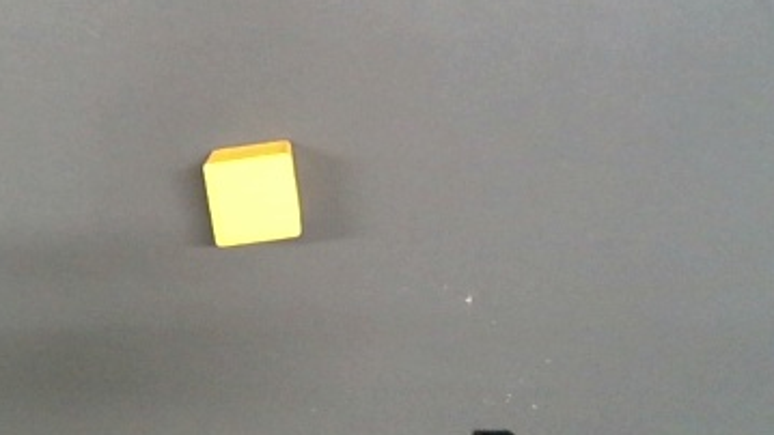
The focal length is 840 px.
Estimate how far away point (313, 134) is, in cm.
52.5
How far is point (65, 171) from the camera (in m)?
0.532
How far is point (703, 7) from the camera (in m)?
0.506
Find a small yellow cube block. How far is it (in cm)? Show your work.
Position in the image: (251, 179)
Edges: (209, 199), (296, 188)
Apparent size = sqrt((296 - 209)**2 + (199 - 188)**2) = 88 px
True size ~ 5.1 cm
Distance = focal length * true size / apparent size = 840 * 5.1 / 88 = 48.7 cm
